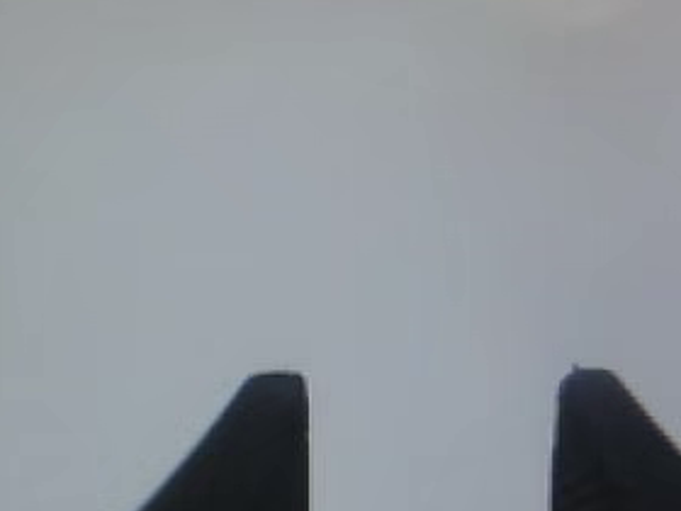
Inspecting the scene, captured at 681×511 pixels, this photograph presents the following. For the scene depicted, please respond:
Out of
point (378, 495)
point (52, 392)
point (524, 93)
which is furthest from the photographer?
point (524, 93)

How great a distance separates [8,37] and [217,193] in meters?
0.118

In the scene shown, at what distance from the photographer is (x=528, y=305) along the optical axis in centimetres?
37.3

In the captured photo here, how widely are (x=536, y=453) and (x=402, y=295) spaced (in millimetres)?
66

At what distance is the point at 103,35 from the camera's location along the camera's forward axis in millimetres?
458

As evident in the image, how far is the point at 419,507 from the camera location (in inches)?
13.58

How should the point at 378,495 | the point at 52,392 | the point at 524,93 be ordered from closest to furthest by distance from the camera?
the point at 378,495 → the point at 52,392 → the point at 524,93

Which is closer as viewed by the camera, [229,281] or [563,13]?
[229,281]

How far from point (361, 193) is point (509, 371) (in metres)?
0.082

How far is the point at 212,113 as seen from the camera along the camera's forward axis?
431mm

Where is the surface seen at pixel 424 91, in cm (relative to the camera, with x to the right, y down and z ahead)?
(3.0, -5.9, 42.3)

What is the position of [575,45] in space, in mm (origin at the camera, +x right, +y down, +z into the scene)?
(85, -76, 425)

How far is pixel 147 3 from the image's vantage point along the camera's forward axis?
46.4 cm

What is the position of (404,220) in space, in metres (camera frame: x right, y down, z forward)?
(0.021, -0.012, 0.396)

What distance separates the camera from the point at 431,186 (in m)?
0.401

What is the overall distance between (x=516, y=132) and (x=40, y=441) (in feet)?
0.598

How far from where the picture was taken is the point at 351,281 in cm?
38.7

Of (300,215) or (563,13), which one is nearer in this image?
(300,215)

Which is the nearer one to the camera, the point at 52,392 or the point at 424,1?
the point at 52,392

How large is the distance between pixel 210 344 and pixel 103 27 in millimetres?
148

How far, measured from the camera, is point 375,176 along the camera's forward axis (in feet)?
1.334

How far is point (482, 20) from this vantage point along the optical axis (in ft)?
1.434

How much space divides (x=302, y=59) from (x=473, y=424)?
0.157 metres
